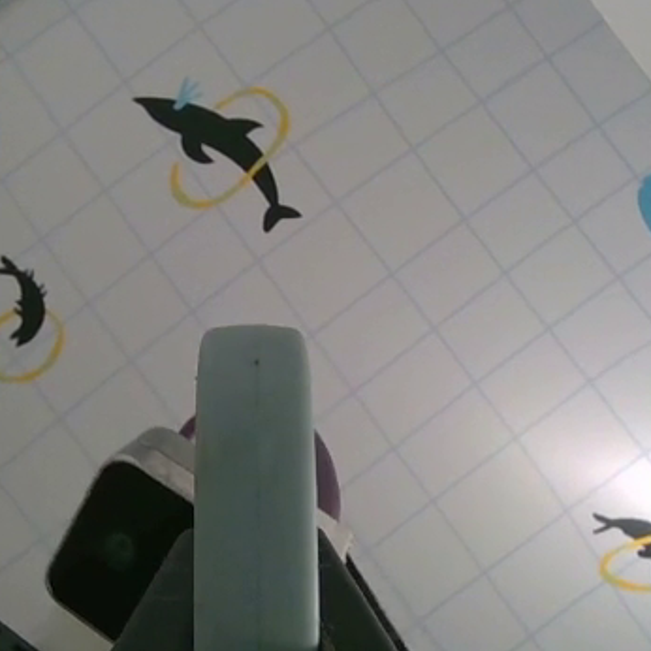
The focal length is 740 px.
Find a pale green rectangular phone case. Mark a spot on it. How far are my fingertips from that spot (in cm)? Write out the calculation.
Where the fingertips would meet: at (250, 566), depth ≈ 9.6 cm
Pale green rectangular phone case: at (254, 537), depth ≈ 7.3 cm
Forward = object depth - fingertip depth = 7.3 - 9.6 = -2.3 cm
Right of the fingertips ≈ 0.0 cm
Down from the fingertips ≈ -1.1 cm
Straight-line distance = √(forward² + right² + down²) = √((-2.3)² + 0.0² + (-1.1)²) = 2.5 cm
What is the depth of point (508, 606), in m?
0.69
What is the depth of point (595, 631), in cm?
69.6
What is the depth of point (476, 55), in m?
0.72
